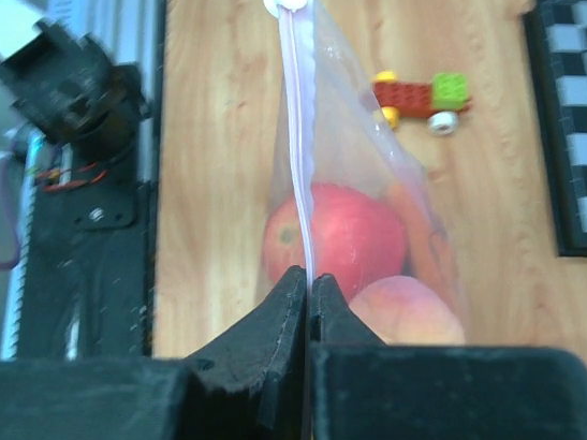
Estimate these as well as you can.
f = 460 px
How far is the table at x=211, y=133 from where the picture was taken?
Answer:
517 millimeters
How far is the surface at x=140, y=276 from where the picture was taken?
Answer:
461 millimeters
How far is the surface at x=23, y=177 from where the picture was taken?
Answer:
508 millimeters
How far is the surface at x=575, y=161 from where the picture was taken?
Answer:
442 millimeters
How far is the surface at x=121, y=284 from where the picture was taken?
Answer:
459 millimeters
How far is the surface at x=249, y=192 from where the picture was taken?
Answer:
490 millimeters
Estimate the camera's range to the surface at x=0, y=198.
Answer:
494 millimeters
